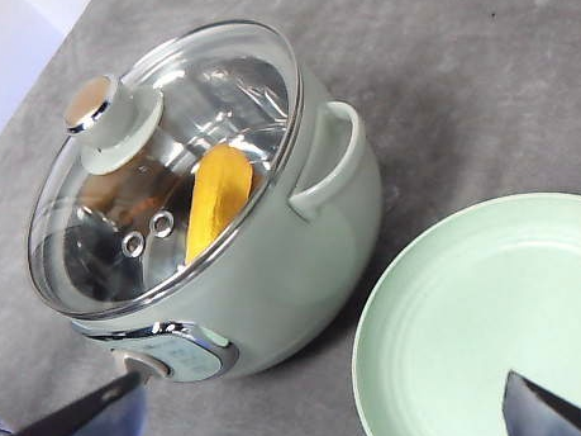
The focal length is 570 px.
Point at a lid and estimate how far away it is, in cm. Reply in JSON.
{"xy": [218, 86], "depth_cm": 43.7}
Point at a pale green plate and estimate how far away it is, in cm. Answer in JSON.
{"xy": [552, 287], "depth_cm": 34.6}
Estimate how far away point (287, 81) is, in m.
0.366
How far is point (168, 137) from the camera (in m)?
0.458
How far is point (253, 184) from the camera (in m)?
0.469
